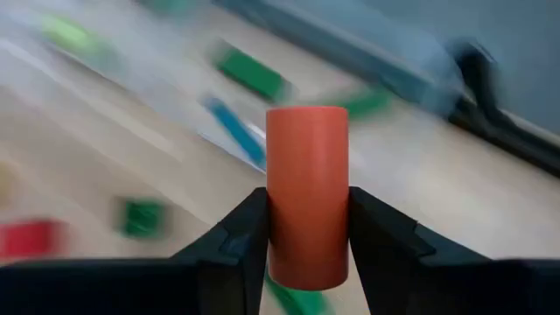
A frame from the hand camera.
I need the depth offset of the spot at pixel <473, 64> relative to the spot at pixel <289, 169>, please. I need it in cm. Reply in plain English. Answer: Around 14.8 cm, I think.
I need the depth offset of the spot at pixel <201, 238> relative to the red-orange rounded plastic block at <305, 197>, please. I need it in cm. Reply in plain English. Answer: Around -2.2 cm, I think.
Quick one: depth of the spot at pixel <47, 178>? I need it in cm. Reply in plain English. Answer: Looks like 26.8 cm.
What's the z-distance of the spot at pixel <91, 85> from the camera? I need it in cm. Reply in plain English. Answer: The spot at pixel <91, 85> sits about 28.3 cm away.
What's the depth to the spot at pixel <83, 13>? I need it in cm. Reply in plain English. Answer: Around 29.8 cm.
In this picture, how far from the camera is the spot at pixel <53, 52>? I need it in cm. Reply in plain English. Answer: Depth: 29.1 cm.
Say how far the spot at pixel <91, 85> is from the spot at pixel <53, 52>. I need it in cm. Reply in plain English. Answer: 5.7 cm or so.
